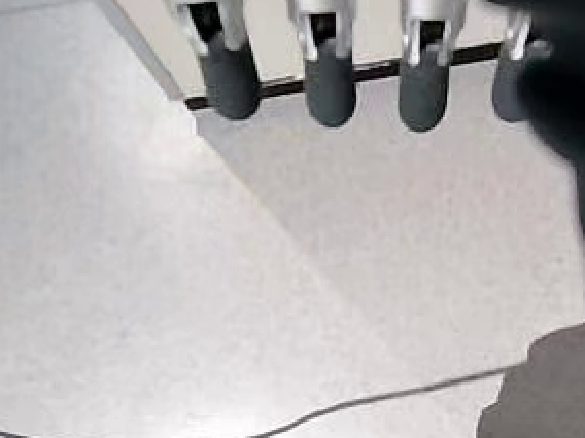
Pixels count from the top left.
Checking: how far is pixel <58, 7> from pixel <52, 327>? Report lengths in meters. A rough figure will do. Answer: 0.37
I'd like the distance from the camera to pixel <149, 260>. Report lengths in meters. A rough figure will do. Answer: 0.65
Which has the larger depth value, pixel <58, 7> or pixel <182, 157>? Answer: pixel <58, 7>
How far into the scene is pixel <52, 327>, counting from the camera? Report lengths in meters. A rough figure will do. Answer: 0.64
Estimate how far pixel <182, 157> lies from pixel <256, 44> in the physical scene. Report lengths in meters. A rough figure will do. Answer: 0.14
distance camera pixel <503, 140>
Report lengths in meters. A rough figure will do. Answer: 0.62
